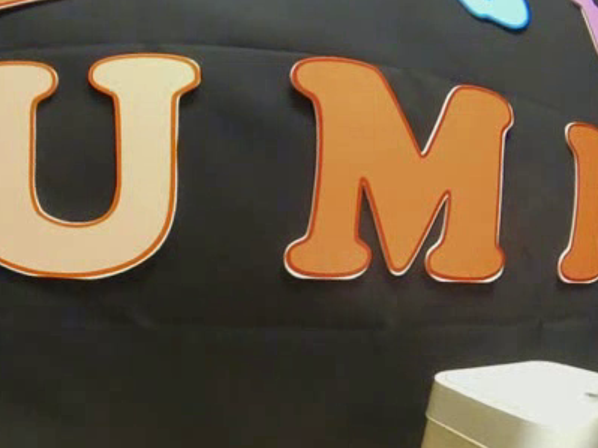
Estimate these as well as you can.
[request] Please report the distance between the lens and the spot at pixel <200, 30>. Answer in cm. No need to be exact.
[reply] 57
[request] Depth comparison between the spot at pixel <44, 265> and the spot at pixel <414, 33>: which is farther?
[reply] spot at pixel <414, 33>
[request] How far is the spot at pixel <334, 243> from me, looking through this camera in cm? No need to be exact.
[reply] 61
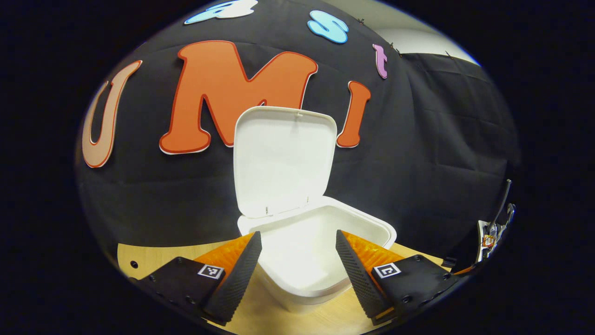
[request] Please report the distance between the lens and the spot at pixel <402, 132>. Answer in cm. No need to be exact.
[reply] 57
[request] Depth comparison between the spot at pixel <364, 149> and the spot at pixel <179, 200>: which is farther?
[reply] spot at pixel <364, 149>
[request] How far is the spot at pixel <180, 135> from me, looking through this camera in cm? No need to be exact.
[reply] 24
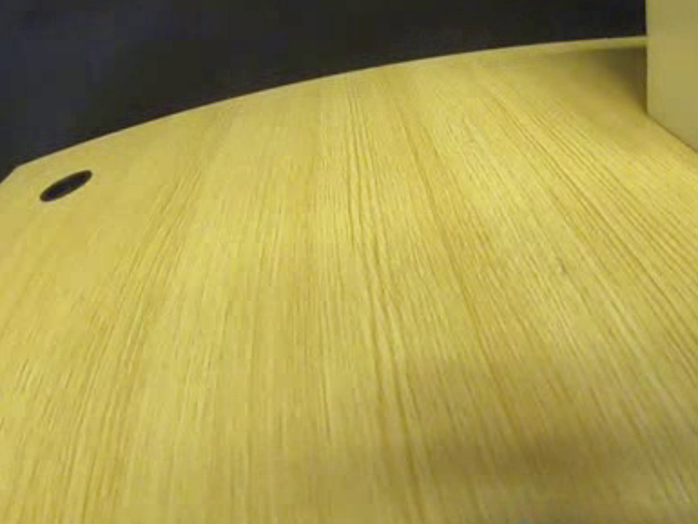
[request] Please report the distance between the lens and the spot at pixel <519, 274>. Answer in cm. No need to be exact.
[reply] 26
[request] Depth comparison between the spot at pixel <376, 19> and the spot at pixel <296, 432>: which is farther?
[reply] spot at pixel <376, 19>
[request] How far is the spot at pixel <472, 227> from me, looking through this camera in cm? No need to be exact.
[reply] 30
